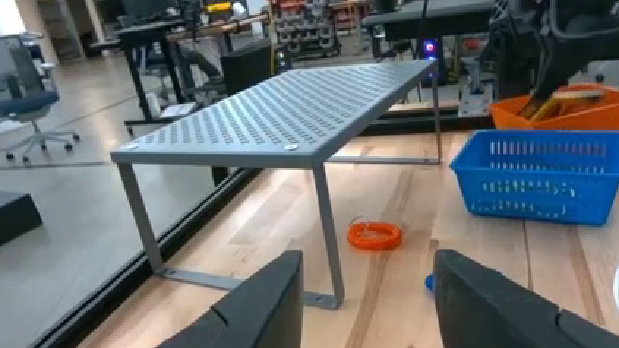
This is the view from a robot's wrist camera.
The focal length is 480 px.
<question>Find the distance between pixel [19, 217] and the camera. In metres, please. Round it.</question>
<answer>2.9m</answer>
<question>How much more remote from the camera is pixel [291, 3] than pixel [599, 287]? In metres, please. Round it.</question>
<answer>3.8m</answer>
<question>What's the range from the camera to pixel [308, 246]? In metres, please. Round it.</question>
<answer>0.5m</answer>
<question>Please report the distance between the lens and pixel [126, 95]. In metres, please. Round it.</question>
<answer>5.1m</answer>
<question>At what distance from the camera does pixel [315, 19] appear? In metres, please. Round it.</question>
<answer>4.2m</answer>
<question>How far does pixel [315, 19] sit from pixel [599, 287]? In metres, please. Round it.</question>
<answer>4.1m</answer>
<question>i need the depth for pixel [214, 141]
In metres, please. Round it.</question>
<answer>0.4m</answer>
